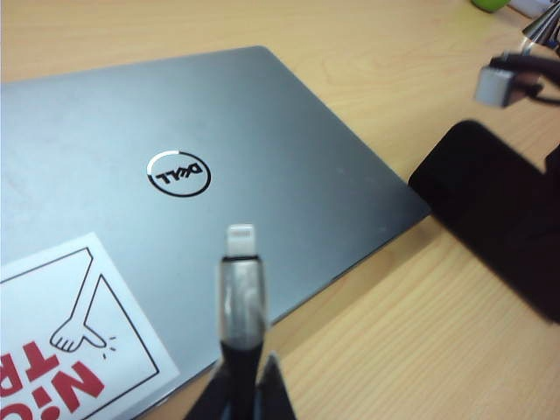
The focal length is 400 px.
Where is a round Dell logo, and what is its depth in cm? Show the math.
Location: (179, 174)
Edges: (147, 173), (210, 173)
Span in pixels = 210 - 147 = 63 px
Real span ≈ 4.0 cm
Distance from the camera = focal length · real span / span in pixels = 400 · 4.0 / 63 = 25.4 cm
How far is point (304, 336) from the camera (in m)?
0.240
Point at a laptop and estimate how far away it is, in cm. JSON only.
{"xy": [133, 162], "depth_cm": 25.4}
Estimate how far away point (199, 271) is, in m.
0.222
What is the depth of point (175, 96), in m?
0.305
